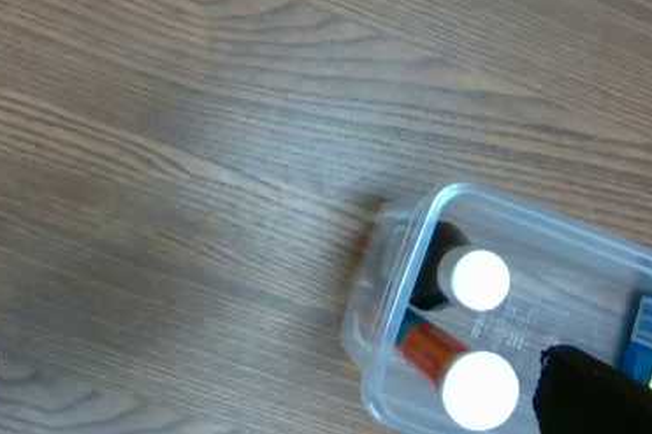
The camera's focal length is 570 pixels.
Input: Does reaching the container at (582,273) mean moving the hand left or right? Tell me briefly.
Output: Measured against the claw, the container at (582,273) lies right.
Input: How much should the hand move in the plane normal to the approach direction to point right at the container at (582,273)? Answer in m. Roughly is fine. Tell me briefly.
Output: Go 0.23 metres right and 0.18 metres down.
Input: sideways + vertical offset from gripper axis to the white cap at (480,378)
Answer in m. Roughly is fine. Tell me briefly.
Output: Move 0.10 metres right and 0.12 metres down.
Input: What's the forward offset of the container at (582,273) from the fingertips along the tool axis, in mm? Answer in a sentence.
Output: The container at (582,273) lies ahead of the gripper tips, along the gripper axis, by 261 millimetres.
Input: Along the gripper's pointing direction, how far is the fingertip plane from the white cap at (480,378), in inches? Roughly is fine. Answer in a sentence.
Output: Along where the gripper points, the separation between its tips and the white cap at (480,378) is 4 inches.
